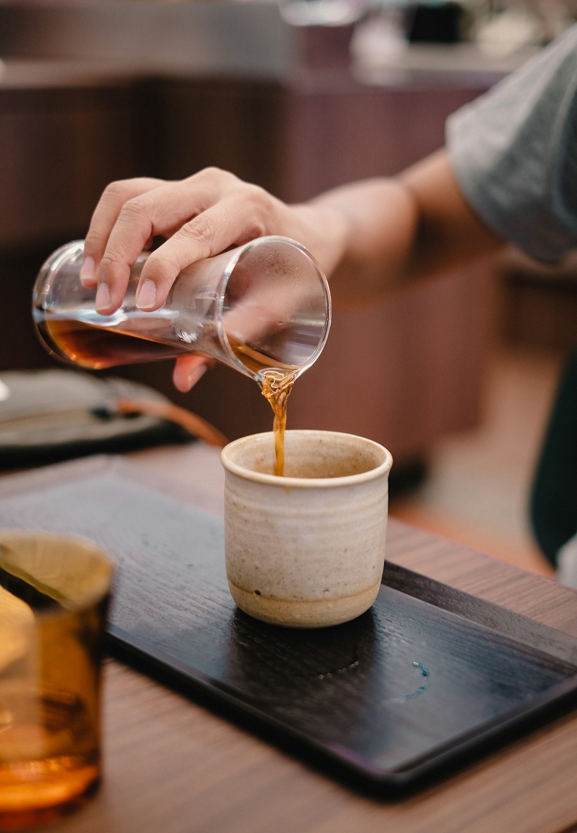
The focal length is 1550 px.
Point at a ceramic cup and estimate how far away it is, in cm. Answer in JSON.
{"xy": [306, 525], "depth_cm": 64.8}
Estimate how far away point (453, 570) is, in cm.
73.3
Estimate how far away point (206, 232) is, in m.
0.715
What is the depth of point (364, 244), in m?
0.955
